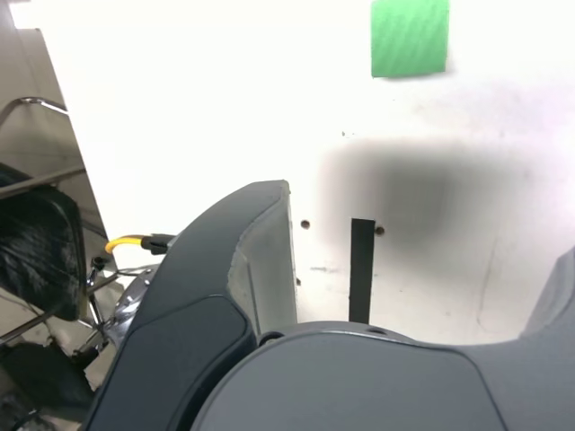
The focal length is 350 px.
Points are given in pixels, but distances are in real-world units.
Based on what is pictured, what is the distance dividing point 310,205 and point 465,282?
14.5 centimetres

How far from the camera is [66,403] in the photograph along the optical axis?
55.72 inches

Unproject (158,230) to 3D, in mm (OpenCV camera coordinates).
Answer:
(-134, 15, 372)

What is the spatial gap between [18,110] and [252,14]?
1.459 meters

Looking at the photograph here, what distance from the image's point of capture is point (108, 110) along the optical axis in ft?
1.055

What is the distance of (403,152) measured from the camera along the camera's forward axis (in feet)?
0.850

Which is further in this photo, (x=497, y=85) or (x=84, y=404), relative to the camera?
(x=84, y=404)

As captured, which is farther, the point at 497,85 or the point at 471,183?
the point at 471,183

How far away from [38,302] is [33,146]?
2.049 feet

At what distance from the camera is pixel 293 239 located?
325 mm

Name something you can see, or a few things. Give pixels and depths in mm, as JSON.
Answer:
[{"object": "strip", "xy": [362, 268], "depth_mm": 317}, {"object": "green cube", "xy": [409, 36], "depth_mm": 191}]

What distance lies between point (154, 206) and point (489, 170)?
30.1 cm

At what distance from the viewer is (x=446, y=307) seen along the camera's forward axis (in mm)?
309

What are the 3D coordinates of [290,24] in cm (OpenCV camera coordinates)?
(0.4, -13.3, 24.2)

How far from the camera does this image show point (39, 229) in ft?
3.135

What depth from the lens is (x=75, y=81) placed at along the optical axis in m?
0.317

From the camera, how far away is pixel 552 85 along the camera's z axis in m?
0.214

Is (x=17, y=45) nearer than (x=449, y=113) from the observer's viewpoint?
No
